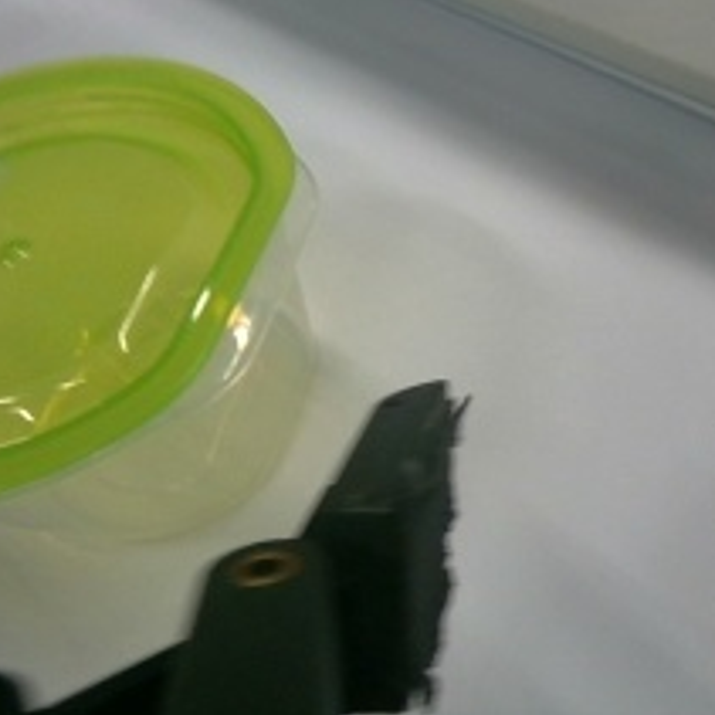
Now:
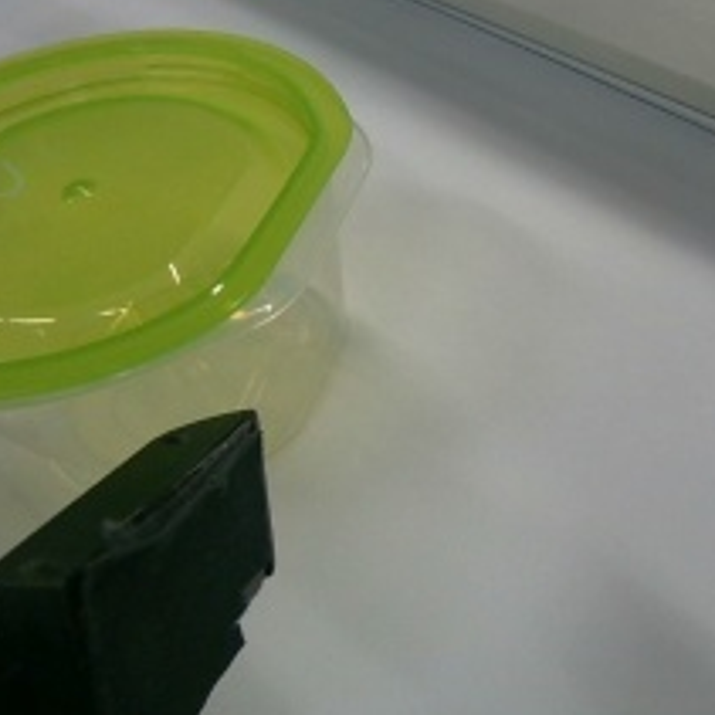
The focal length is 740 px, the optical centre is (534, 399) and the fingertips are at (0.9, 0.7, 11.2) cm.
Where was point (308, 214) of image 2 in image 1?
[258, 261]
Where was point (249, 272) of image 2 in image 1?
[202, 330]
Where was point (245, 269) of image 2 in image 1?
[198, 326]
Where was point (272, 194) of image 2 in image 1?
[220, 240]
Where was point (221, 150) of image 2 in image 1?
[161, 192]
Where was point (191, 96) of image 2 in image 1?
[123, 132]
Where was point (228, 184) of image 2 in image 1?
[173, 230]
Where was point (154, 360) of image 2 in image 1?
[127, 436]
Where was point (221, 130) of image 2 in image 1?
[159, 168]
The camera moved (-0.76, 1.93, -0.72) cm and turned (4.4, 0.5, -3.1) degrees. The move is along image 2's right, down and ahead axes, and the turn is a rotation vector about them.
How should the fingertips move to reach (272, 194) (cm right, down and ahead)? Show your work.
Same point in image 1: (220, 240)
Lens distortion: small
Corrected for the turn = (220, 240) rotated by (-4.4, -0.5, 3.1) degrees = (224, 281)
Disparity in y = 281 − 194 = 87 px
Pixels from centre = 281 − 399 = -118 px
Depth = (focal length × move down − pixels from centre × move ahead) / disparity = (740 × 1.93 − (-118) × (-0.72)) / 87 = (1428.2 − 84.96) / 87 = 1343.24 / 87 = 15.4 cm
Right of the camera = (x − centre x) × depth / focal length = (272 − 534) × 15.4 / 740 = -5.5 cm
Down from the camera = (y − centre y) × depth / focal length = (194 − 399) × 15.4 / 740 = -4.3 cm
Offset = (right, down, depth) − fingertips = (-5.5, -4.3, 15.4) − (0.9, 0.7, 11.2) = (-6.4, -5.0, 4.2) cm
Between the fingers? no
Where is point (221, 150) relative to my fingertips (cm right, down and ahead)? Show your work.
Same point in image 1: (161, 192)
Lens distortion: small
Corrected for the turn = (161, 192) rotated by (-4.4, -0.5, 3.1) degrees = (170, 232)
Disparity in y = 232 − 150 = 82 px
Pixels from centre = 232 − 399 = -167 px
Depth = (focal length × move down − pixels from centre × move ahead) / disparity = (740 × 1.93 − (-167) × (-0.72)) / 82 = (1428.2 − 120.24) / 82 = 1307.96 / 82 = 16.0 cm
Right of the camera = (x − centre x) × depth / focal length = (221 − 534) × 16.0 / 740 = -6.8 cm
Down from the camera = (y − centre y) × depth / focal length = (150 − 399) × 16.0 / 740 = -5.4 cm
Offset = (right, down, depth) − fingertips = (-6.8, -5.4, 16.0) − (0.9, 0.7, 11.2) = (-7.7, -6.1, 4.8) cm
Between the fingers? no
